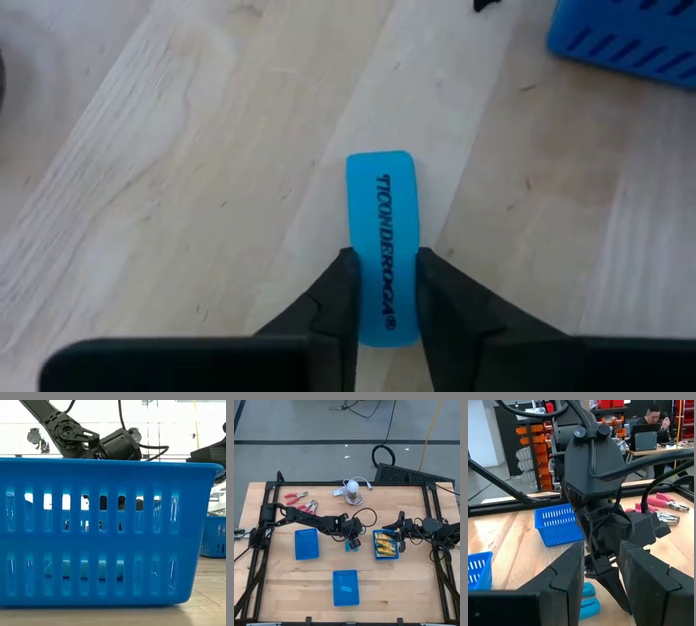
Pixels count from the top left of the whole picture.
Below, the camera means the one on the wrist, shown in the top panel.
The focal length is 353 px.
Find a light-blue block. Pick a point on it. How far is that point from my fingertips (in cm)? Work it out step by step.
Where the fingertips would meet: pixel (383, 261), depth ≈ 11.0 cm
Light-blue block: pixel (383, 222), depth ≈ 10.3 cm
Forward = object depth - fingertip depth = 10.3 - 11.0 = -0.7 cm
Right of the fingertips ≈ -0.1 cm
Down from the fingertips ≈ -1.2 cm
Distance = √(forward² + right² + down²) = √((-0.7)² + (-0.1)² + (-1.2)²) = 1.4 cm
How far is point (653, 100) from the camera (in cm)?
11.1
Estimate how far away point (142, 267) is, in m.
0.11
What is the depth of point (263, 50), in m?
0.12
